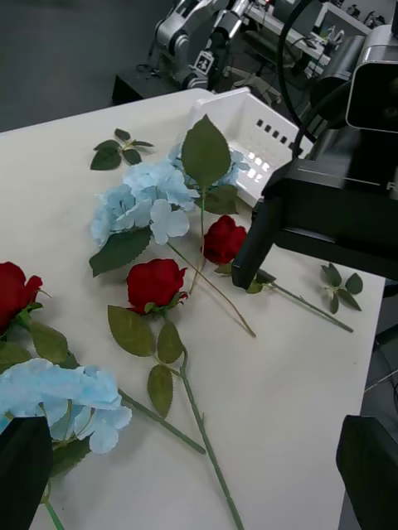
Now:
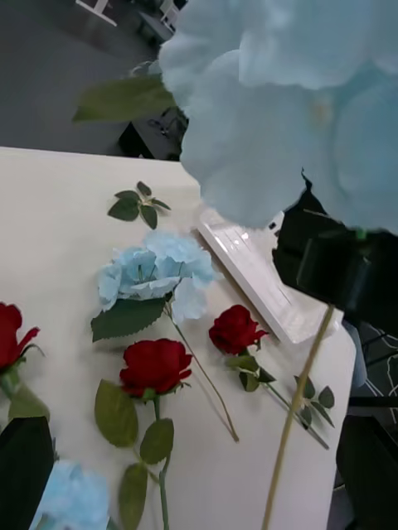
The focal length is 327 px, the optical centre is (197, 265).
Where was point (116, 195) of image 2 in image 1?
[95, 149]
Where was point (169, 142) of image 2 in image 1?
[162, 82]
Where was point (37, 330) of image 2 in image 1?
[39, 278]
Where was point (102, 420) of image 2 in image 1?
[120, 337]
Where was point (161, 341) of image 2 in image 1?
[153, 262]
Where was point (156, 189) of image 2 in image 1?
[135, 131]
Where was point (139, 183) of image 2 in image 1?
[116, 130]
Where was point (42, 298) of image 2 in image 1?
[45, 254]
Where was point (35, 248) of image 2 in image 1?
[28, 215]
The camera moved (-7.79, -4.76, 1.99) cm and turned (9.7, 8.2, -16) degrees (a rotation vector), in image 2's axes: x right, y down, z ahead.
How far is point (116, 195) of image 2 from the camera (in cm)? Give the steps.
Same point in image 1: (95, 149)
Lens distortion: small
Without the rotation = (95, 149) rotated by (-9.7, -8.2, 16) degrees = (77, 174)
Shift in x = 77 − 116 = -39 px
Pixels from centre = 77 − 197 = -120 px
Depth = (focal length × move right − pixels from centre × move ahead) / shift = (327 × (-7.79) − (-120) × 1.99) / (-39) = (-2547.33 − (-238.8)) / (-39) = -2308.53 / (-39) = 59.2 cm
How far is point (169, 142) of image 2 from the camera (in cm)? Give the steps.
Same point in image 1: (162, 82)
Lens distortion: small
Without the rotation = (162, 82) rotated by (-9.7, -8.2, 16) degrees = (161, 138)
Shift in x = 161 − 169 = -8 px, too small to triangulate
Estimated depth ≈ 264.2 cm
